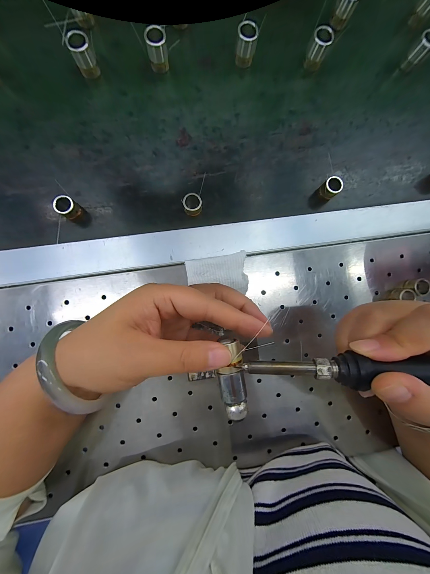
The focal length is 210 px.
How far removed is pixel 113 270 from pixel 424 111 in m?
0.443

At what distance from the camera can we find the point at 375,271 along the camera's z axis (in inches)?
9.90

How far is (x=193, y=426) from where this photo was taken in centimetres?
23.4

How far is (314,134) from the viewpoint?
0.262m

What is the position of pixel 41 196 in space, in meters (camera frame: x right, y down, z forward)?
(-0.203, -0.105, 0.246)

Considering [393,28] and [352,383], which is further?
[393,28]

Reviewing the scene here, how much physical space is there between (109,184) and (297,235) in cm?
22.8

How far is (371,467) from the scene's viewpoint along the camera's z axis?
0.223m

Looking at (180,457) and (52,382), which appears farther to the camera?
(180,457)

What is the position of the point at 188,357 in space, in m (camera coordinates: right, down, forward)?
(-0.017, 0.044, 0.130)

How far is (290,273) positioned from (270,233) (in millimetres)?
52

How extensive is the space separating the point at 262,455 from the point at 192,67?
0.463 m

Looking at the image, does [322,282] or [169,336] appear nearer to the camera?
[169,336]

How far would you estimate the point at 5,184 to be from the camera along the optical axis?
0.241m

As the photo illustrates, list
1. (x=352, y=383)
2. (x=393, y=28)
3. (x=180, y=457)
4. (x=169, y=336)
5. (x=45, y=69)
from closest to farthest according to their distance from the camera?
1. (x=352, y=383)
2. (x=169, y=336)
3. (x=180, y=457)
4. (x=45, y=69)
5. (x=393, y=28)

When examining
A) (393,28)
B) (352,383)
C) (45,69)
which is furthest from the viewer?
(393,28)

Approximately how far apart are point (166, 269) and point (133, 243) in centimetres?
4.8

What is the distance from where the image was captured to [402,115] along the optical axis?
0.896 ft

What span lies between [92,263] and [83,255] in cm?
1.2

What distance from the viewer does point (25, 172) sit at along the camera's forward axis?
0.243m

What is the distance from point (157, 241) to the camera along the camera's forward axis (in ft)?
0.788

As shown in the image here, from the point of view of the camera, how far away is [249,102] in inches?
10.22

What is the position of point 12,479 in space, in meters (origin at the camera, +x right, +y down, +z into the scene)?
(-0.148, 0.140, 0.153)
